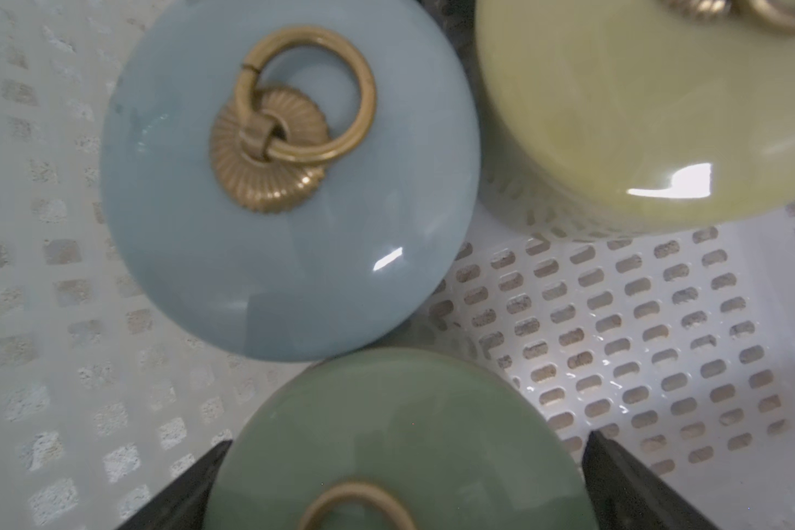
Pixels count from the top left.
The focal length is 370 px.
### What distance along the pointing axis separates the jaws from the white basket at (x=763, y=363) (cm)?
4.6

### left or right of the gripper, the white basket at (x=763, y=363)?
right

